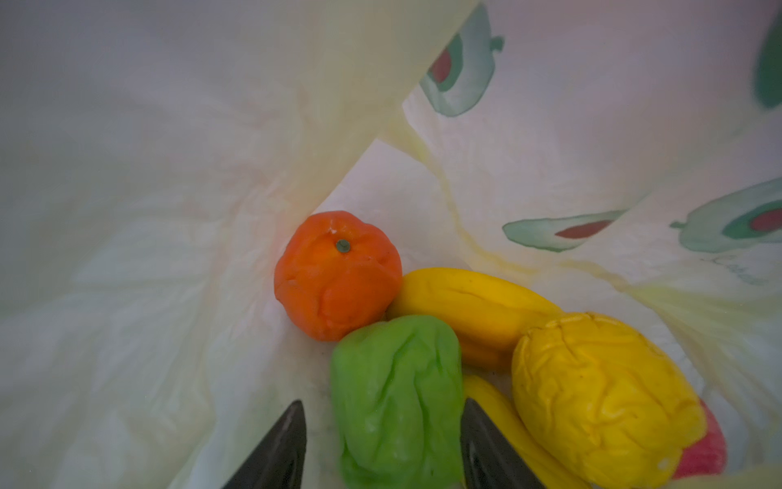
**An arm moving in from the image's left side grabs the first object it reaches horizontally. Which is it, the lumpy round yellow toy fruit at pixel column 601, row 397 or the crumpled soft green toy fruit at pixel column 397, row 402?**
The crumpled soft green toy fruit.

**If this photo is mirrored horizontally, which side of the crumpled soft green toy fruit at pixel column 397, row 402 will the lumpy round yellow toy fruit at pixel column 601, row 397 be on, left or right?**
Left.

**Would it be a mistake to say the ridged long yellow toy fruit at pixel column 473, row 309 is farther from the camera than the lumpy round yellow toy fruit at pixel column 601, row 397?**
No.

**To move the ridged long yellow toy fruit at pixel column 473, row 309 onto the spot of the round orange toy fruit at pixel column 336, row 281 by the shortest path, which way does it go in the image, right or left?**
Left.

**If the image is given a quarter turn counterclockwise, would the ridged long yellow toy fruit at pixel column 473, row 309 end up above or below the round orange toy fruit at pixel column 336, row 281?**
Above.

